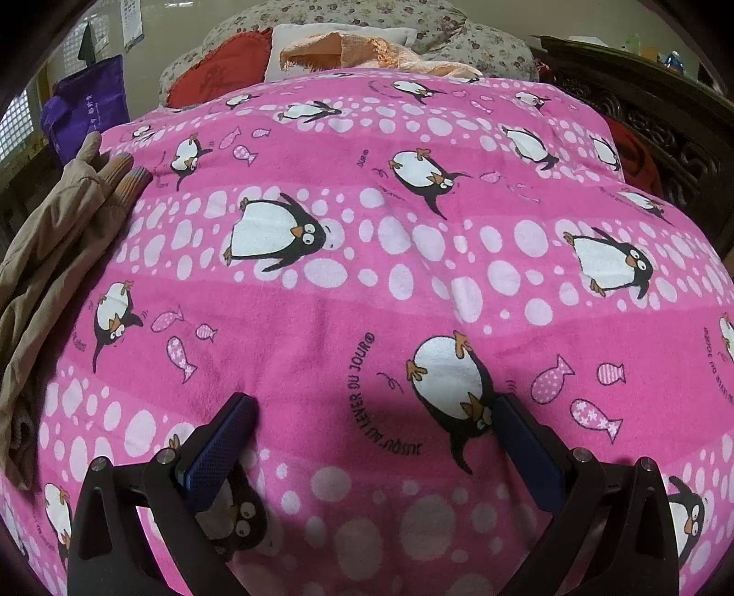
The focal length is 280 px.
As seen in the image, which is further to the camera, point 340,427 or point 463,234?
point 463,234

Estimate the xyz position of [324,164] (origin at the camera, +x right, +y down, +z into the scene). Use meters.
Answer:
(-0.030, -0.094, 0.157)

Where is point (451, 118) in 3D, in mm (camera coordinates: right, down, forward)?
(62, -155, 177)

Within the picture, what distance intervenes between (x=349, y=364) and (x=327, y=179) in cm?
11.0

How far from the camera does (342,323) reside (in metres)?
0.11

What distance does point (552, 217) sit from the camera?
0.13 metres

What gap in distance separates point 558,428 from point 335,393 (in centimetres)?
8.4

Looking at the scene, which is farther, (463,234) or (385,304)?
(463,234)

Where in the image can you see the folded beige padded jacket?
[51,275]

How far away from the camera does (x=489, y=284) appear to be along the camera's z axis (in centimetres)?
12.1

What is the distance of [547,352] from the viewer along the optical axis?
97 mm

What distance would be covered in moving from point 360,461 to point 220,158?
20.6 centimetres

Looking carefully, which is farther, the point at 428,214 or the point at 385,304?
the point at 428,214

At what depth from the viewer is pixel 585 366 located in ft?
0.28

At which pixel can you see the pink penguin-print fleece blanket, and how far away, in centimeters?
[367,294], 11.9 centimeters

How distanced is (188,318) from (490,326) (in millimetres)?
137

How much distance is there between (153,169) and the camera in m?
0.17

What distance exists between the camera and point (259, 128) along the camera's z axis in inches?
6.74

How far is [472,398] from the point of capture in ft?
0.32
